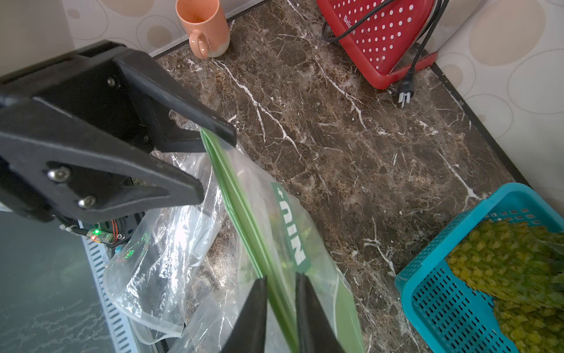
Report the green zip strip's offset above or below the gripper's aim line in the gripper frame. (in centimeters) No need to be exact.
=> up 3
For alignment with the pineapple @ column 504, row 260, would you move the gripper left or right?
=> right
Do you need to move left to be aligned with the green zip strip?
=> Yes
